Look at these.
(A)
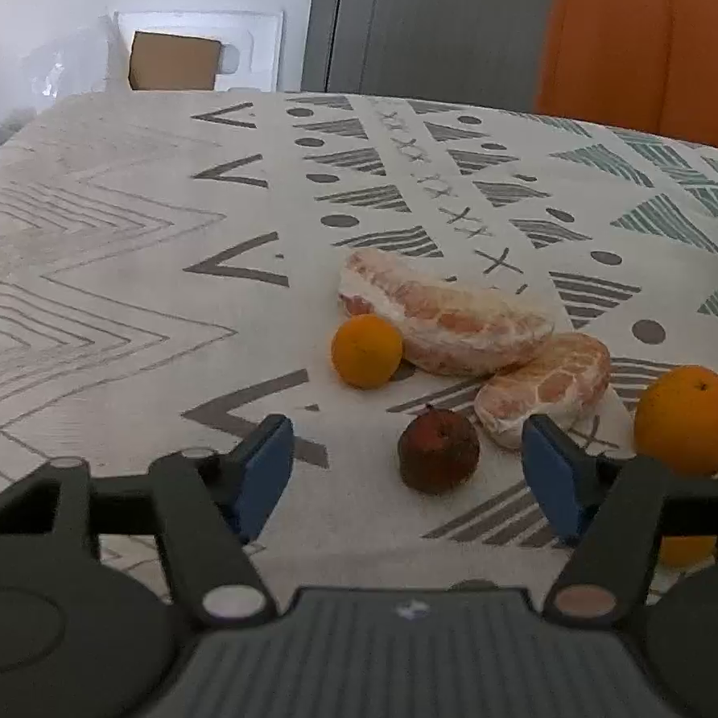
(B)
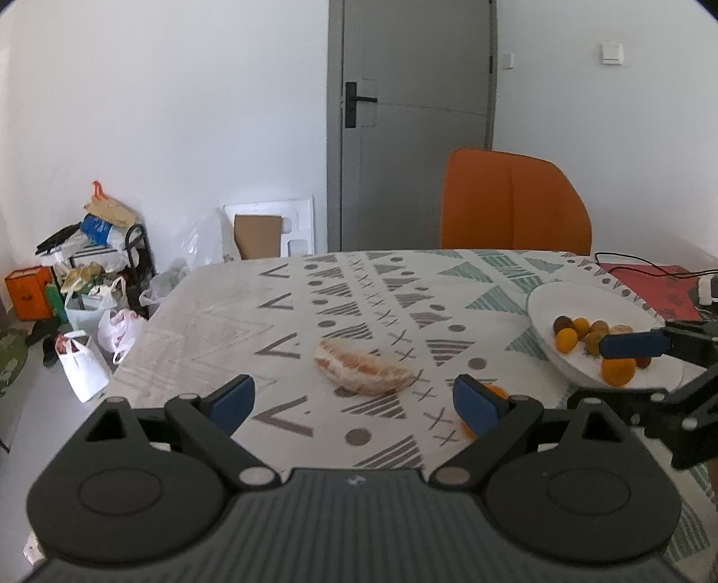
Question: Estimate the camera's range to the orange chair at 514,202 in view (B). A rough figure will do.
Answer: 0.76 m

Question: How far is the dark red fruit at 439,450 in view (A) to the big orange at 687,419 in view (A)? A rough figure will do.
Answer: 0.08 m

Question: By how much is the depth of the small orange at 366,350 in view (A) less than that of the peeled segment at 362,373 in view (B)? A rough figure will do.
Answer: 0.06 m

